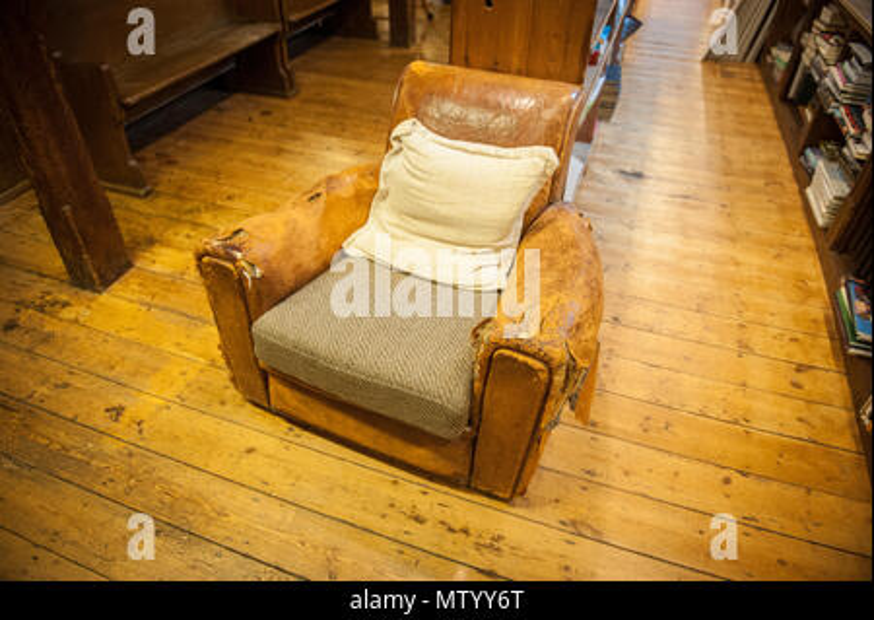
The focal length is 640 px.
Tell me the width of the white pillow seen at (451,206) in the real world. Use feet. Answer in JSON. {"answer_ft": 1.5}
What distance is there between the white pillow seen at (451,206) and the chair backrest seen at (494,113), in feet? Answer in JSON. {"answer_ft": 0.9}
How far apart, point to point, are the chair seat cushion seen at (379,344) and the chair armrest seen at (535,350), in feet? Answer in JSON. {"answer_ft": 1.2}
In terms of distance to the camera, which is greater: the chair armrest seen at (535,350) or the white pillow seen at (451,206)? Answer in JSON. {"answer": "white pillow"}
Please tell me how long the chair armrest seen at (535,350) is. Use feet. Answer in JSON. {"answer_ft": 2.1}
